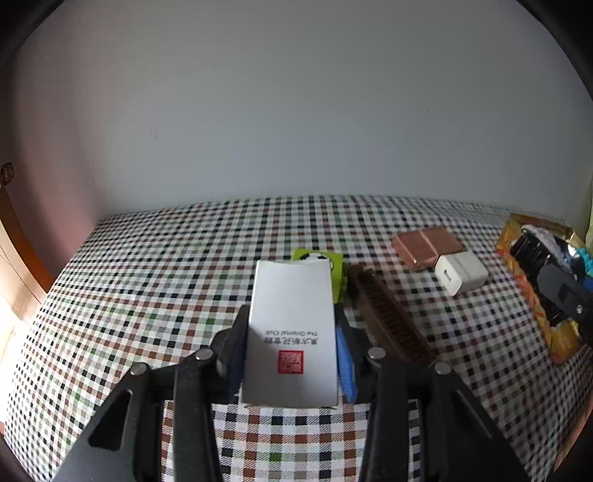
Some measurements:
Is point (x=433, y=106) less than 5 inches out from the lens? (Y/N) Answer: N
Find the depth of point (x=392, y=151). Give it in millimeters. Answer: 261 millimeters
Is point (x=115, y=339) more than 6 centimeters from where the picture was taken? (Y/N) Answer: Y
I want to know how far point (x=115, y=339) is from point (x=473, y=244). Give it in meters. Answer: 0.383 meters
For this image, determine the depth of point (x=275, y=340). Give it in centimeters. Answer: 9.3 centimeters
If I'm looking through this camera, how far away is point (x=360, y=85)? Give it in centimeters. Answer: 20.7 centimeters
